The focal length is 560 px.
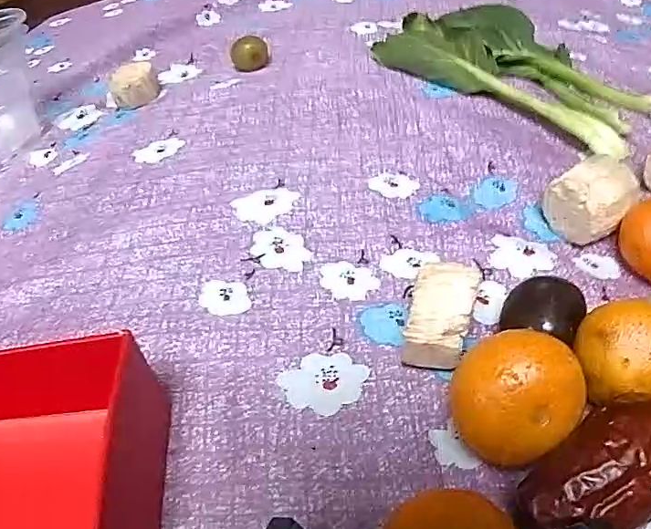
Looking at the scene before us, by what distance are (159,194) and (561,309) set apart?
0.595ft

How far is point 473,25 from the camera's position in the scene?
0.330 metres

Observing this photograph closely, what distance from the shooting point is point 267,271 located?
0.674ft

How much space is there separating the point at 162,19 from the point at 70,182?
0.244 meters

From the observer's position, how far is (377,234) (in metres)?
0.213

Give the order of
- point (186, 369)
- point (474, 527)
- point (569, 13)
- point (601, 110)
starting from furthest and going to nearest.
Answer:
1. point (569, 13)
2. point (601, 110)
3. point (186, 369)
4. point (474, 527)

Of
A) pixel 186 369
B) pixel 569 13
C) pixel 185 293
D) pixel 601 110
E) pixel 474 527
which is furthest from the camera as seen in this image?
pixel 569 13

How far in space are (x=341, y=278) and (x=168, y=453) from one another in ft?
0.276

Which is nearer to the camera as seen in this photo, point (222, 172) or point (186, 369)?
point (186, 369)

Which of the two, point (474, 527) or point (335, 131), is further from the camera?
point (335, 131)

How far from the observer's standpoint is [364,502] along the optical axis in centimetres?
13.7

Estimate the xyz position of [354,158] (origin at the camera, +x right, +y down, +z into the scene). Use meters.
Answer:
(0.012, -0.048, 0.252)

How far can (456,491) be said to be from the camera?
11.5 centimetres

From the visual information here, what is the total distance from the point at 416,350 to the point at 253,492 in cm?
6.1

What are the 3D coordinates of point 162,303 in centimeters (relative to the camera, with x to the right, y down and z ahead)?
(-6.0, 1.2, 20.0)

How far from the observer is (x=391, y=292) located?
19.0 cm

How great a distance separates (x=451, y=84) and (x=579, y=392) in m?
0.218

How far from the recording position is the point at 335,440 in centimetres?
15.2

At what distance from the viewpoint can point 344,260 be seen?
20.6cm

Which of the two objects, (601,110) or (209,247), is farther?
(601,110)

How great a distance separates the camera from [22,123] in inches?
12.05

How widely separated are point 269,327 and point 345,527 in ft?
0.241

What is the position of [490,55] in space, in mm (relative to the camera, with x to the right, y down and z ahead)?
(87, -123, 296)
